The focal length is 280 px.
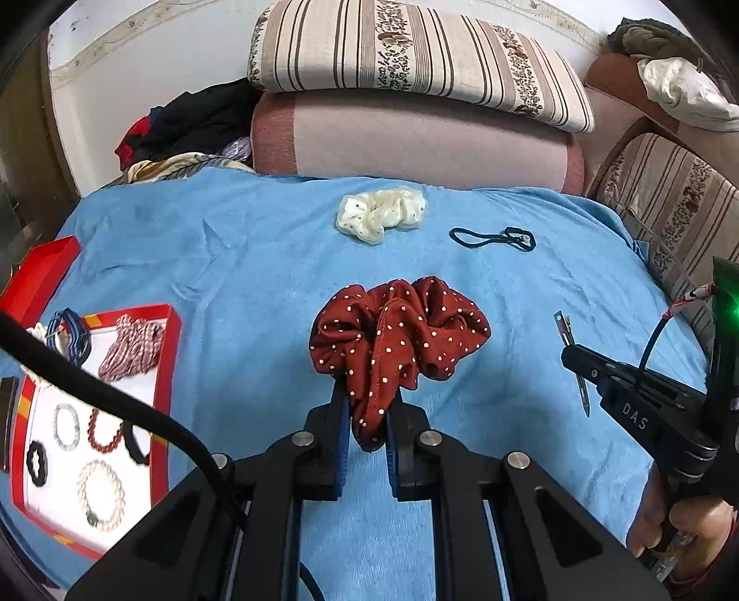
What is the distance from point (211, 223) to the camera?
35.7 centimetres

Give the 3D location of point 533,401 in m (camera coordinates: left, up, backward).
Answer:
(-0.162, -0.089, -0.234)

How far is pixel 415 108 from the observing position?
0.438 metres

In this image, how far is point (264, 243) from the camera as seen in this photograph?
0.347m

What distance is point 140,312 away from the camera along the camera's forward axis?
0.760ft

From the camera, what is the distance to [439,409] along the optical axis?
0.227 m

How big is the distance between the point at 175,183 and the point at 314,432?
560mm

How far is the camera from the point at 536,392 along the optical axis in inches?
9.42

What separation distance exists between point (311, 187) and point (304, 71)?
0.219m

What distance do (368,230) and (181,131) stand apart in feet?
1.817

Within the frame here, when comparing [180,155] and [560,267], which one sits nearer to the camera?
[560,267]

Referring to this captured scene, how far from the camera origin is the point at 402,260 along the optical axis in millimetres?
343

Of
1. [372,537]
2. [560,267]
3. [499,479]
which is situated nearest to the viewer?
[499,479]

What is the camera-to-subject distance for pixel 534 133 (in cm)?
45.9

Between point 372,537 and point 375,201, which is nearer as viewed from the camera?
point 372,537

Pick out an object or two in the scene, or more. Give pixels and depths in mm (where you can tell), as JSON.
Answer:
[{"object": "striped pillow", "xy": [416, 56]}, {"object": "pink bolster", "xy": [416, 139], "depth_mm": 471}, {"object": "red-rimmed tray", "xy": [164, 370], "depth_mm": 203}, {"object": "black hair tie", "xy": [494, 238]}, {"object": "striped cushion", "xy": [675, 208]}, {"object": "cream scrunchie", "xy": [381, 215], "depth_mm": 349}]

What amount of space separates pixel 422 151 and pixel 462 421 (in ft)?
1.594

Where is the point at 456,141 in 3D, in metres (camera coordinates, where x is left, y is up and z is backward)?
(-0.177, 0.334, -0.473)
